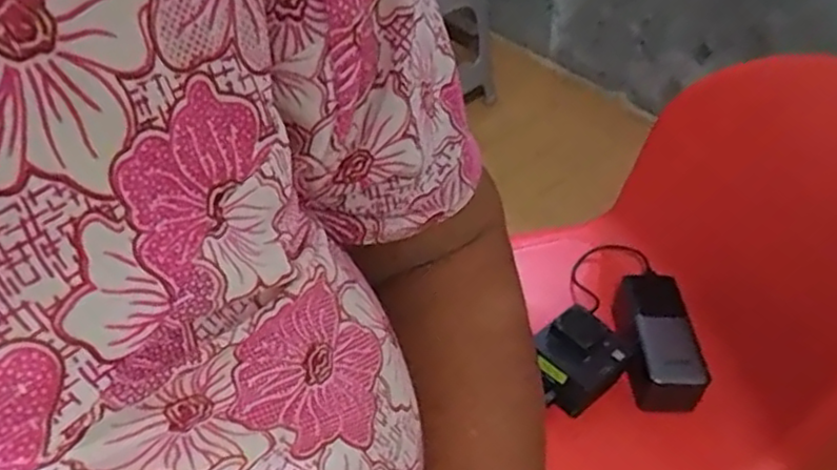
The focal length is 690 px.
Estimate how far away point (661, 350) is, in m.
0.64
